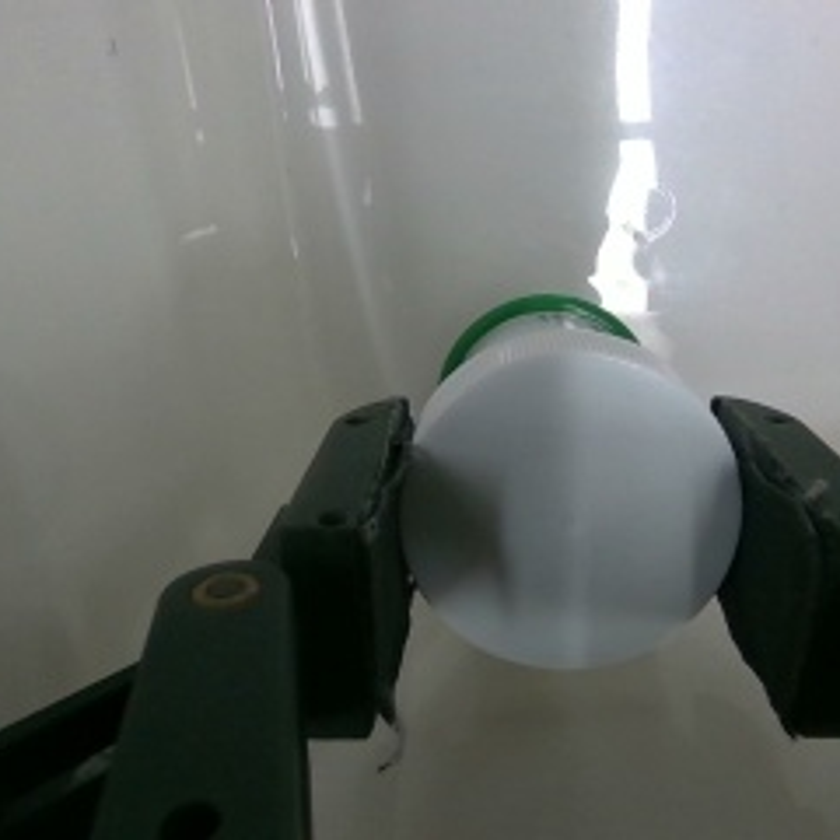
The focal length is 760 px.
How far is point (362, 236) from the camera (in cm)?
16.4
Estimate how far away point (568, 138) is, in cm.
15.9
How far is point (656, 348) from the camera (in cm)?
17.5
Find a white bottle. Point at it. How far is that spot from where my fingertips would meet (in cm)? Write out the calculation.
Where the fingertips would meet: at (559, 463), depth ≈ 11.2 cm
White bottle: at (565, 526), depth ≈ 8.8 cm
Ahead = object depth − fingertip depth = 8.8 − 11.2 = -2.4 cm
Right of the fingertips ≈ -0.1 cm
Down from the fingertips ≈ 0.6 cm
Straight-line distance = √(ahead² + right² + down²) = √((-2.4)² + (-0.1)² + 0.6²) = 2.5 cm
